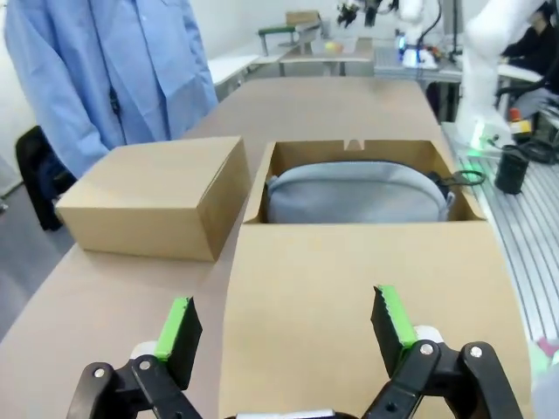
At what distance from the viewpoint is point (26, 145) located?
58.84 inches

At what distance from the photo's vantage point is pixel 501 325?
0.188 meters

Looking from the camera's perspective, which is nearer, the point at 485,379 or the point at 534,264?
the point at 485,379

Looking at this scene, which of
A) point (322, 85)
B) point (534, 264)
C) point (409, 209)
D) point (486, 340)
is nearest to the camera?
point (486, 340)

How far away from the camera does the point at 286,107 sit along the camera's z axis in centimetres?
76.9

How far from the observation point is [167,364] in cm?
9.3

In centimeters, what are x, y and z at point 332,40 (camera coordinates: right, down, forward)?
(36.6, -119.6, 193.7)

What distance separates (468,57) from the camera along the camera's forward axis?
68.3 centimetres

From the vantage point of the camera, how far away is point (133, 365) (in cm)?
8.7

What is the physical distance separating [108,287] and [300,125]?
1.631 ft

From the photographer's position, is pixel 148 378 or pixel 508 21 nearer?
pixel 148 378

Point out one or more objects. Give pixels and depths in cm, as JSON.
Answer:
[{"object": "box", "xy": [258, 187], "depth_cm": 33.4}]

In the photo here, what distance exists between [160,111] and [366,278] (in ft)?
2.016

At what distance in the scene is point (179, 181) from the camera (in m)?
0.367

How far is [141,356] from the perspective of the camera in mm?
92

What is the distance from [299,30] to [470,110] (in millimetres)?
1348

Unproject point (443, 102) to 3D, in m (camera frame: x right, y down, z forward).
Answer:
(1.144, -0.779, 1.911)

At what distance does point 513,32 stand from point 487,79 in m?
0.163
